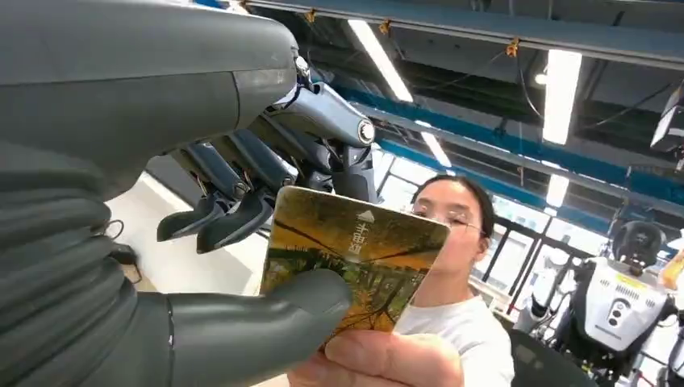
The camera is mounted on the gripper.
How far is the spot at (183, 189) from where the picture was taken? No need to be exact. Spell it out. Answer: Forty-four centimetres.
